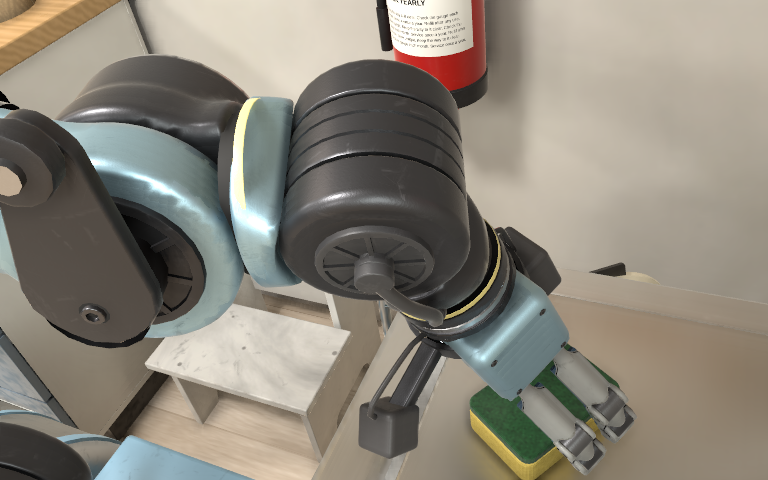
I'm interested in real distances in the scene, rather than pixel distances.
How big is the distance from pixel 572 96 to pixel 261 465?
1.015 meters

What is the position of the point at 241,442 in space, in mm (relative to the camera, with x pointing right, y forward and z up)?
(-329, 1510, -468)

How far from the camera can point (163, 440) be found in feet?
5.060

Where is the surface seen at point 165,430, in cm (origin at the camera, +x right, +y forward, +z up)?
(-52.2, 156.3, -45.5)

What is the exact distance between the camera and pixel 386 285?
9.79 inches

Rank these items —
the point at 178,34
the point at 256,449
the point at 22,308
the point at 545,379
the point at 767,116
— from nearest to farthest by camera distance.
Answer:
the point at 545,379 < the point at 767,116 < the point at 22,308 < the point at 178,34 < the point at 256,449

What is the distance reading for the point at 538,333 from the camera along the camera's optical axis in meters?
0.333

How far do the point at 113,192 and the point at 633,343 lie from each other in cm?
43.9

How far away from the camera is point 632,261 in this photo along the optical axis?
129.7 centimetres

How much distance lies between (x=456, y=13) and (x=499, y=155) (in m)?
0.375

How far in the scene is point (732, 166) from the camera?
1.087m

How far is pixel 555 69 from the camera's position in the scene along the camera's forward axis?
3.597 ft

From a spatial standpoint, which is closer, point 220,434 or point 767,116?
point 767,116

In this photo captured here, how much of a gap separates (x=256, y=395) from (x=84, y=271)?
1122 millimetres

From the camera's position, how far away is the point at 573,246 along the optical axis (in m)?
1.330

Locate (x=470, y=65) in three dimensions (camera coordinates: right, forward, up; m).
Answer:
(0.133, 1.002, 0.267)

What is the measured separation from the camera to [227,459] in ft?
4.859

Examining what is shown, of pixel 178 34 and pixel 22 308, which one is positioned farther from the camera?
pixel 178 34

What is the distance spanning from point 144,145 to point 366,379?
1.165ft

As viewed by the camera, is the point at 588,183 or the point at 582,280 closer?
the point at 582,280

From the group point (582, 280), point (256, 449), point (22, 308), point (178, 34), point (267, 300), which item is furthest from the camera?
point (267, 300)

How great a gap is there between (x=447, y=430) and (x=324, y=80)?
321mm

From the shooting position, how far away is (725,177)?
1.105 meters
